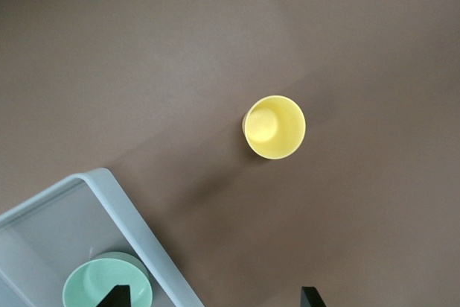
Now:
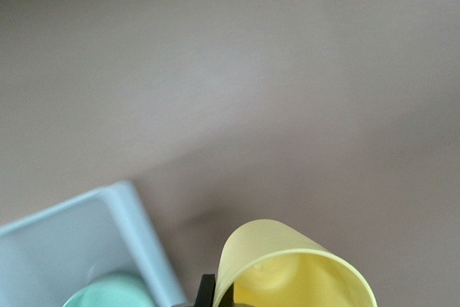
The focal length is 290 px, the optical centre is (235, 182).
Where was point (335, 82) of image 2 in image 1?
[283, 50]
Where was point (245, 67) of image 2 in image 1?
[196, 47]
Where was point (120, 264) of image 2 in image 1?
[112, 239]
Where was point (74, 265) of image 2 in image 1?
[72, 245]
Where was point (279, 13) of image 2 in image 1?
out of view
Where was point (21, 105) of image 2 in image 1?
[0, 109]
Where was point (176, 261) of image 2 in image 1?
[161, 232]
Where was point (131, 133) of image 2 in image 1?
[102, 121]
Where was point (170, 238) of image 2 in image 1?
[152, 211]
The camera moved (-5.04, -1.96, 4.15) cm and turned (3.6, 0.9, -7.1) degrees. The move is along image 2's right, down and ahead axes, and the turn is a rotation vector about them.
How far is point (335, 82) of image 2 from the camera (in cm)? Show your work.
In image 1: (283, 50)
Lens distortion: small
With the camera's turn undone = (283, 50) rotated by (-3.6, -0.9, 7.1) degrees = (292, 78)
Shift in x = 292 − 335 = -43 px
Pixels from centre = 292 − 235 = 57 px
Depth = (focal length × move right − pixels from centre × move ahead) / shift = (290 × (-5.04) − 57 × 4.15) / (-43) = (-1461.6 − 236.55) / (-43) = -1698.15 / (-43) = 39.5 cm
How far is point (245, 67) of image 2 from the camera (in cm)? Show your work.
In image 1: (196, 47)
Lens distortion: small
With the camera's turn undone = (196, 47) rotated by (-3.6, -0.9, 7.1) degrees = (208, 64)
Shift in x = 208 − 245 = -37 px
Pixels from centre = 208 − 235 = -27 px
Depth = (focal length × move right − pixels from centre × move ahead) / shift = (290 × (-5.04) − (-27) × 4.15) / (-37) = (-1461.6 − (-112.05)) / (-37) = -1349.55 / (-37) = 36.5 cm
